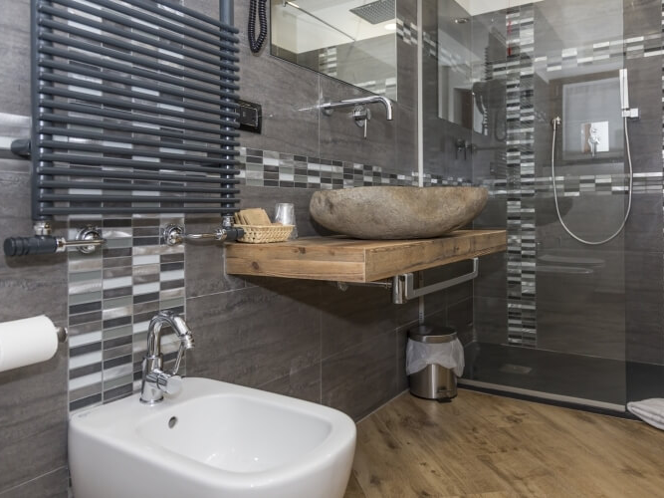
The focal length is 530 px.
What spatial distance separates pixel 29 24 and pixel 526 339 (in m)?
2.54

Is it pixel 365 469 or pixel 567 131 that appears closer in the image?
pixel 365 469

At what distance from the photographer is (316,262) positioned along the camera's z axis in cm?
146

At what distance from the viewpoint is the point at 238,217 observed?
63.1 inches

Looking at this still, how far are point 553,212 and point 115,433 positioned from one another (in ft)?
7.58

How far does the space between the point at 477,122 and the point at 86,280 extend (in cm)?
224

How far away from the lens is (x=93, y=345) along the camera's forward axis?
1.26 metres

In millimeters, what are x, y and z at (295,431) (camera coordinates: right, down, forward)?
(-85, 421, 1230)

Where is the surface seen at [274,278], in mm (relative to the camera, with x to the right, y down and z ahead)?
(-196, 99, 1805)

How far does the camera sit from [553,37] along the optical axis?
2722 mm

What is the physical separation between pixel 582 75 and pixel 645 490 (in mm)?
1902

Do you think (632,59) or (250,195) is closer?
(250,195)

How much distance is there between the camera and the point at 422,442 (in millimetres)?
2120

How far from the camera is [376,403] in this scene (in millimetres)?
2438

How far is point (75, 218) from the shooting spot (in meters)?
1.19

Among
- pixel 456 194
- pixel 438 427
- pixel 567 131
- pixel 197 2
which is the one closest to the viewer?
pixel 197 2

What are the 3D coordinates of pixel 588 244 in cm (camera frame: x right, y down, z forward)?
(126, -2, 265)

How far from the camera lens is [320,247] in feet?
4.78

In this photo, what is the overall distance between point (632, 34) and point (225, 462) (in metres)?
3.23

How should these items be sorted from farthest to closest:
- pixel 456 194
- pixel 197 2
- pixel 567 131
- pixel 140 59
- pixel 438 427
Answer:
pixel 567 131 → pixel 438 427 → pixel 456 194 → pixel 197 2 → pixel 140 59

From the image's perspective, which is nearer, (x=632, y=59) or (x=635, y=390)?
(x=635, y=390)

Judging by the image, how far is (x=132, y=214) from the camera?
1.28m

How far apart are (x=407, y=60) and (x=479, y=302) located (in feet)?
4.33
